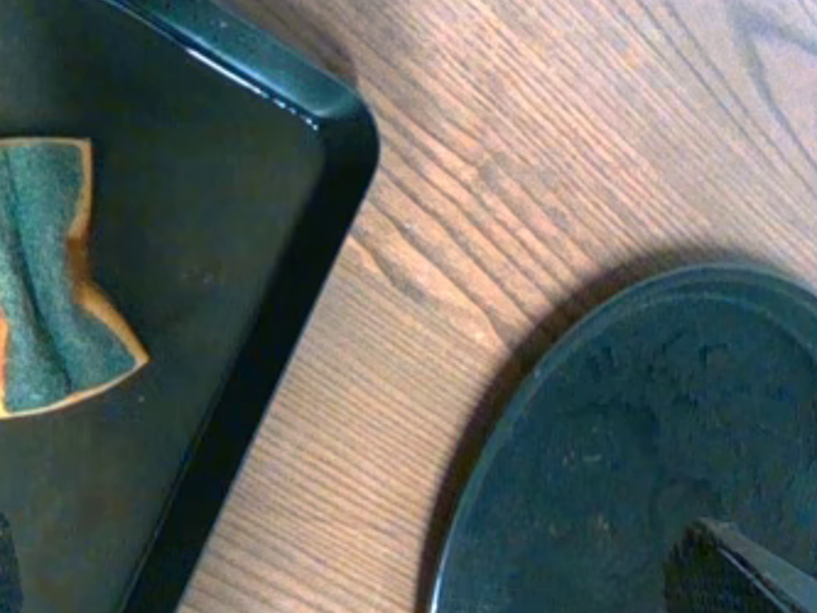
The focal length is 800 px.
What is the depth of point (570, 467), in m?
0.396
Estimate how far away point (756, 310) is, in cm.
44.9
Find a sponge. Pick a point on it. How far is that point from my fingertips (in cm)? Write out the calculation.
Where the fingertips would meet: pixel (337, 557), depth ≈ 9.5 cm
Sponge: pixel (8, 187), depth ≈ 25.9 cm
Forward = object depth - fingertip depth = 25.9 - 9.5 = 16.4 cm
Right of the fingertips ≈ -10.9 cm
Down from the fingertips ≈ -6.2 cm
Straight-line distance = √(forward² + right² + down²) = √(16.4² + (-10.9)² + (-6.2)²) = 20.6 cm
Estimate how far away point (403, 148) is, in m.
0.359
